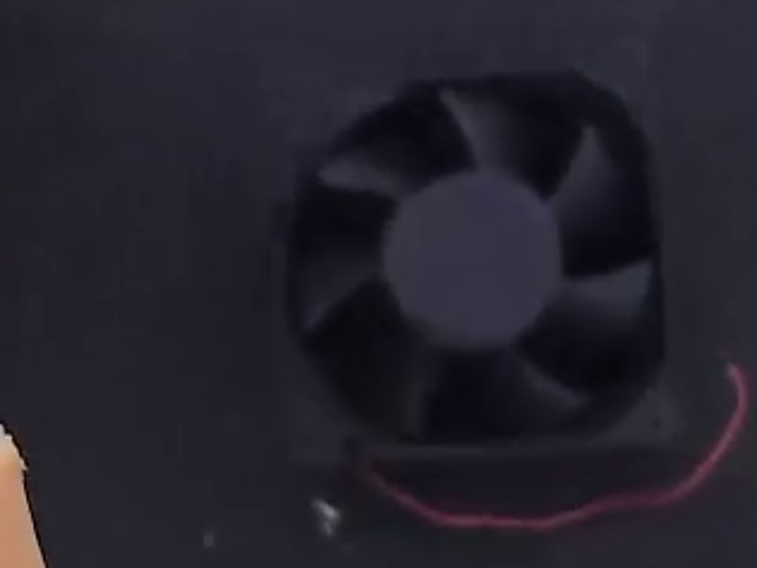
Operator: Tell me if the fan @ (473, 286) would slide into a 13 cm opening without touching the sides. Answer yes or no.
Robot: yes
